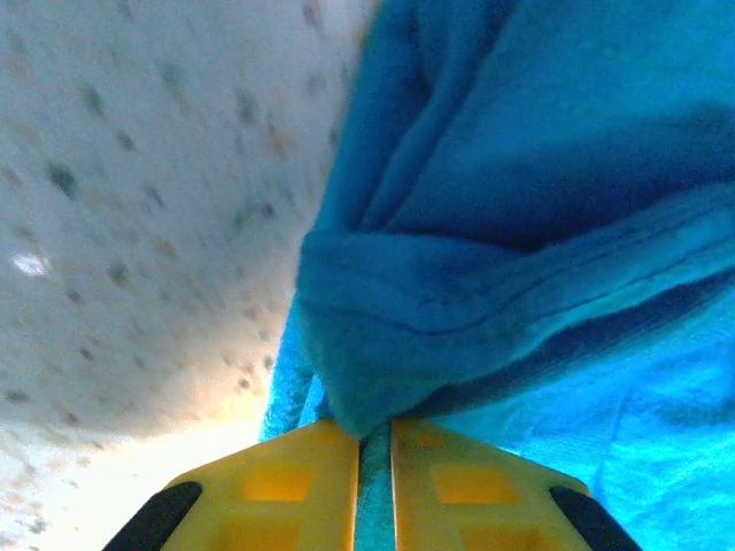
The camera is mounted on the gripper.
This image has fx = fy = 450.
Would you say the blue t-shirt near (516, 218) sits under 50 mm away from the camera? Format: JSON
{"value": false}
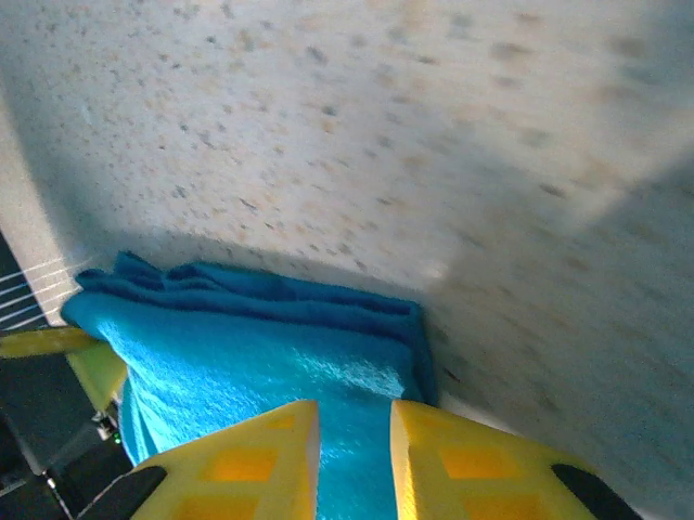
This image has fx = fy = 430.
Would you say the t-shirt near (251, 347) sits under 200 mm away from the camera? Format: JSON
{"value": true}
